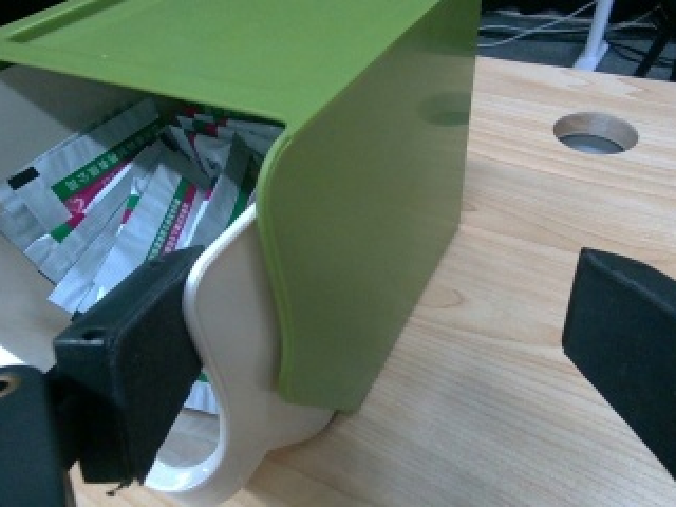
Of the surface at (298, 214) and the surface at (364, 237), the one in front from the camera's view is the surface at (298, 214).
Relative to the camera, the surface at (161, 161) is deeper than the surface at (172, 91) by 8.4 centimeters.
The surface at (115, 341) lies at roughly 6.1 centimeters from the camera.
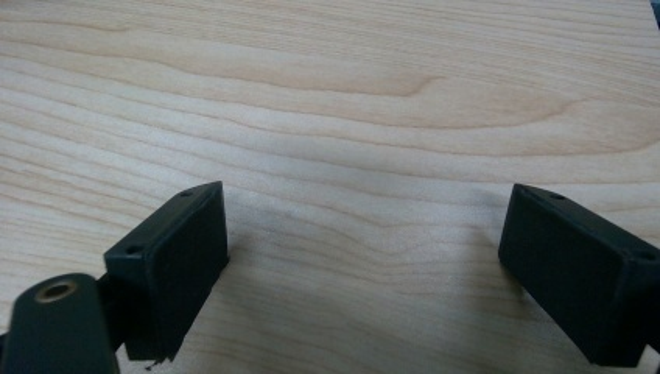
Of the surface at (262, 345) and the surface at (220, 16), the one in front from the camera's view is the surface at (262, 345).
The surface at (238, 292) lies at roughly 9.6 centimeters from the camera.
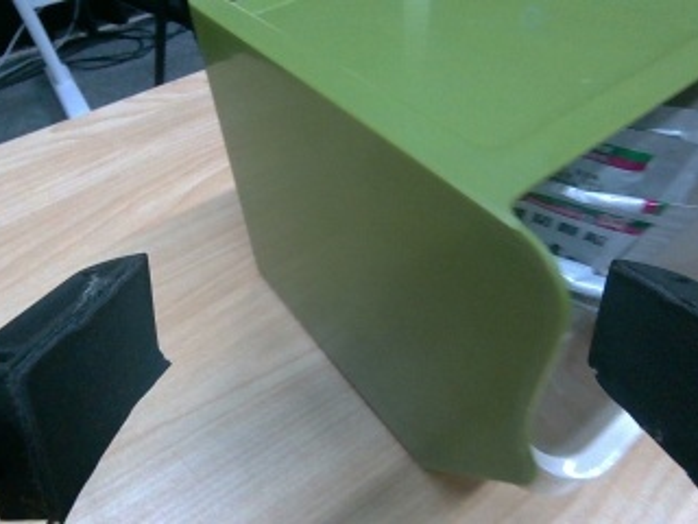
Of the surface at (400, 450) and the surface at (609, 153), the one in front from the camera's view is the surface at (609, 153).
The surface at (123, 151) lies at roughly 30.2 centimeters from the camera.
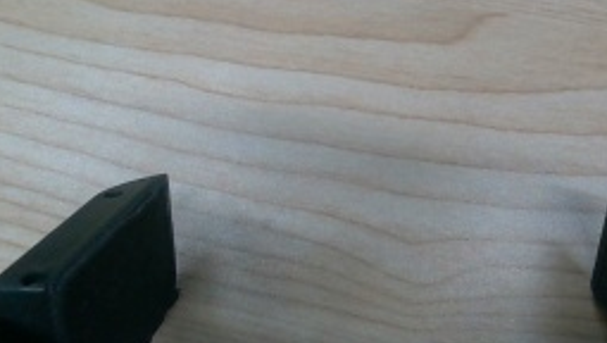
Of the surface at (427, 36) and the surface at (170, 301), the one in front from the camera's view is the surface at (170, 301).
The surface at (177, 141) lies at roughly 11.8 centimeters from the camera.
